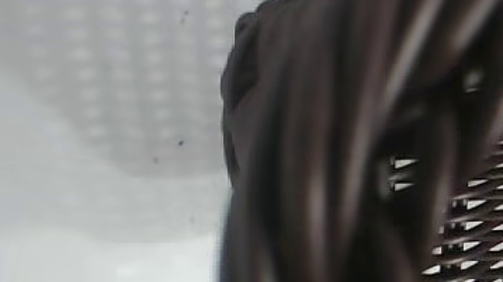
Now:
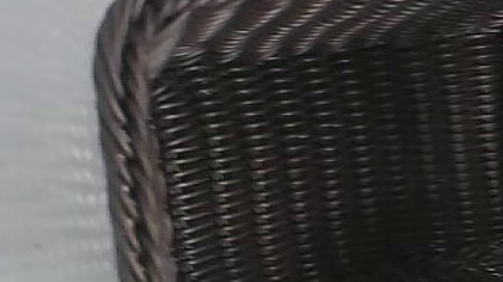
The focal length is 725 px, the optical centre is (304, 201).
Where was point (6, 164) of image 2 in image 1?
[191, 18]
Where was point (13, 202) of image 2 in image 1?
[176, 70]
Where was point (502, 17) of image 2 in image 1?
out of view
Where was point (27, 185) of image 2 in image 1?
[202, 57]
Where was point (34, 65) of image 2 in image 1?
out of view
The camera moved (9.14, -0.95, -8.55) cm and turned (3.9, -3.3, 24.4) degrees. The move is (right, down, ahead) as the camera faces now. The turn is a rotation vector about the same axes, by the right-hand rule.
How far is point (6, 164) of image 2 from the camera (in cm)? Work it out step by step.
In image 1: (191, 18)
Lens distortion: small
Without the rotation = (191, 18) rotated by (-3.9, 3.3, -24.4) degrees = (180, 122)
Disparity in x = 180 - 6 = 174 px
Pixels from centre = 180 - 304 = -124 px
Depth = (focal length · move right - pixels from centre · move ahead) / disparity = (725 · 9.14 - (-124) · (-8.55)) / 174 = (6626.5 - 1060.2) / 174 = 5566.3 / 174 = 32.0 cm
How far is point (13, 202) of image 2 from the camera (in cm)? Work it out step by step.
In image 1: (176, 70)
Lens distortion: small
Without the rotation = (176, 70) rotated by (-3.9, 3.3, -24.4) degrees = (187, 175)
Disparity in x = 187 - 13 = 174 px
Pixels from centre = 187 - 304 = -117 px
Depth = (focal length · move right - pixels from centre · move ahead) / disparity = (725 · 9.14 - (-117) · (-8.55)) / 174 = (6626.5 - 1000.35) / 174 = 5626.15 / 174 = 32.3 cm
